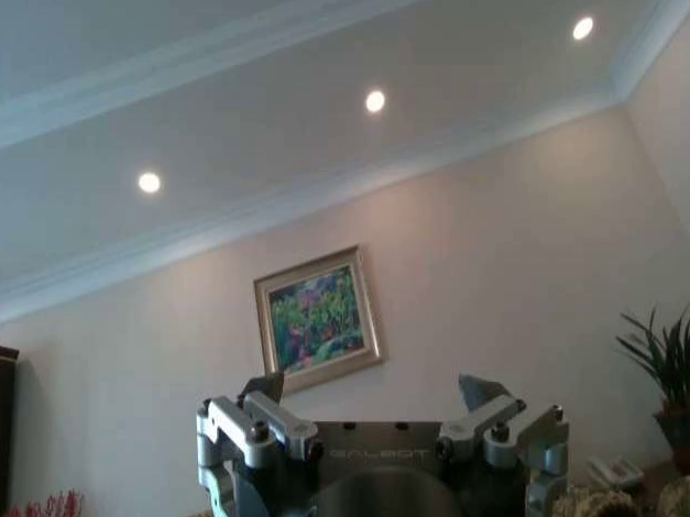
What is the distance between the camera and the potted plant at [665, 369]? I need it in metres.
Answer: 1.982 metres.
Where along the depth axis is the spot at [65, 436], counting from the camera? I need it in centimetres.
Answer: 244.4 centimetres.
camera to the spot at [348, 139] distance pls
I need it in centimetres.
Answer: 253.7 centimetres.
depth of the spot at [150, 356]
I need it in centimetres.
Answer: 254.3 centimetres.
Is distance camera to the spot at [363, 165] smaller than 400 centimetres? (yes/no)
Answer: Yes.
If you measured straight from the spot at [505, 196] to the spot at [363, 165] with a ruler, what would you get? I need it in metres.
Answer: 1.062 metres.
